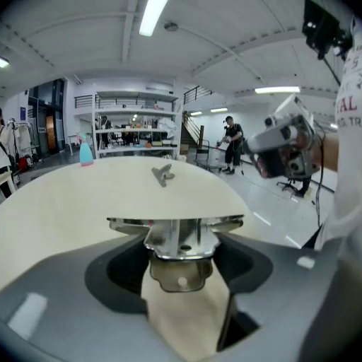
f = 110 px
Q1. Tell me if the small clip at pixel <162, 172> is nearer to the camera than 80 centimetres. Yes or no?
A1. Yes.

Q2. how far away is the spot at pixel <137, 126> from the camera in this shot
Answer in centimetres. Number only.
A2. 201.1

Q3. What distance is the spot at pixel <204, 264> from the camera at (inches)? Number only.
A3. 3.0

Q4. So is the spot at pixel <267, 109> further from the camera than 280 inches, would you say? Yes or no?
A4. No.

